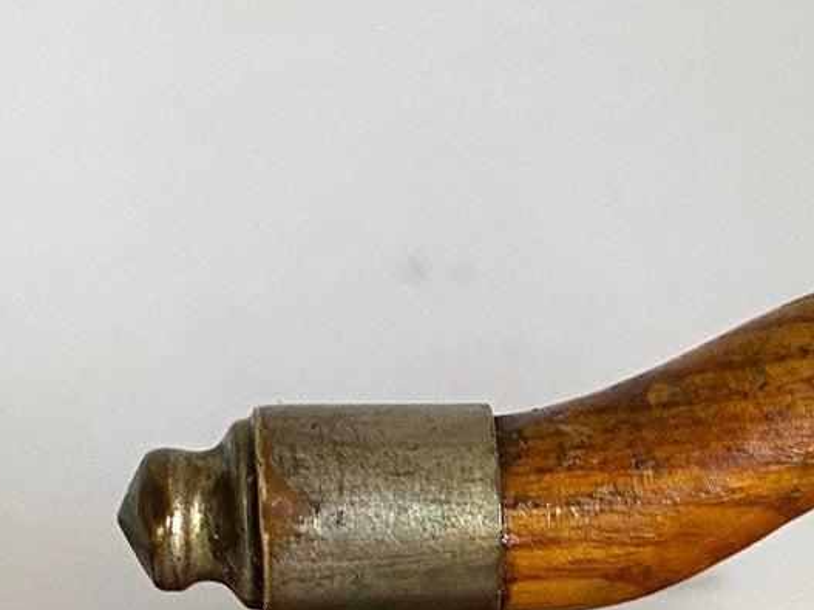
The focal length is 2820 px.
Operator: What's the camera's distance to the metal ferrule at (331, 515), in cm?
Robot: 26.5
